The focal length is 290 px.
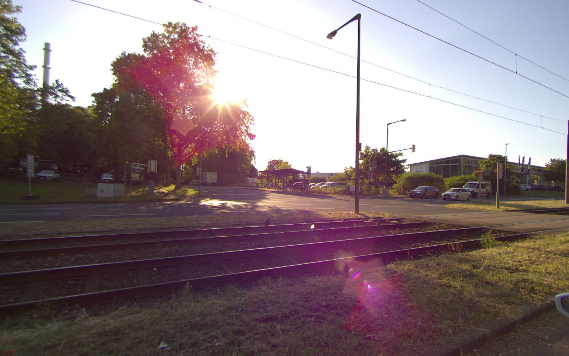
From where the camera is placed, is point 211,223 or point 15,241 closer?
point 15,241

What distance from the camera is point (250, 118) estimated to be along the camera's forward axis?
4566 centimetres

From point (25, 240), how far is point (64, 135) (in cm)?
5885

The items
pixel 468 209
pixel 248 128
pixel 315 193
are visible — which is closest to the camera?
pixel 468 209

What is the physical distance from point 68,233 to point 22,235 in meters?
0.93

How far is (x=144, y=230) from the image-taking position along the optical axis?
8.36 metres

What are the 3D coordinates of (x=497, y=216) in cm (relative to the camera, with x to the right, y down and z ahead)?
(1014, 166, 1402)

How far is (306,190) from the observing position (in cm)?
4223

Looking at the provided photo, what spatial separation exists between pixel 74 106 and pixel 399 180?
62.7 metres

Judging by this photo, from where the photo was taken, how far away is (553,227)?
10.4 meters

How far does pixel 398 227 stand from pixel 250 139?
1492 inches

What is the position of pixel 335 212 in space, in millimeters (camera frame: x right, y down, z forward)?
(2285, 1481, 13744)

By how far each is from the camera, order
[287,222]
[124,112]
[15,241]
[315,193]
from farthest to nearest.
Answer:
1. [315,193]
2. [124,112]
3. [287,222]
4. [15,241]

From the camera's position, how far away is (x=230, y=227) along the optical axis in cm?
960

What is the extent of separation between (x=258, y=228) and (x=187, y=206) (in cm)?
933

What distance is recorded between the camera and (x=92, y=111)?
33798 millimetres

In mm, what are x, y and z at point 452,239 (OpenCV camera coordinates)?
(4919, 1707, 8681)

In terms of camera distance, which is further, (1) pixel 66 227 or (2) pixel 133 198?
(2) pixel 133 198

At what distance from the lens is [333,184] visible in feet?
138

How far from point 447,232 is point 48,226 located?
477 inches

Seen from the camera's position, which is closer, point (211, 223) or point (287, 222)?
point (211, 223)

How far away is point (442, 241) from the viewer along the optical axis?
8.30 metres

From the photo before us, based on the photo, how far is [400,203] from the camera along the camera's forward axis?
23.0m
